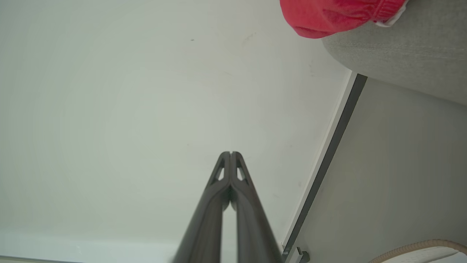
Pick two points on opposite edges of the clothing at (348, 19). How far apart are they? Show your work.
Actual size ≈ 11.0 cm
Endpoints: (285, 19), (388, 19)
Size in the image = 388 - 285 = 103 px
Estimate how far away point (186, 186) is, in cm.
80.1
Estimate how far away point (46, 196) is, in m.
0.776
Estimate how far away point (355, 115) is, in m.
0.650
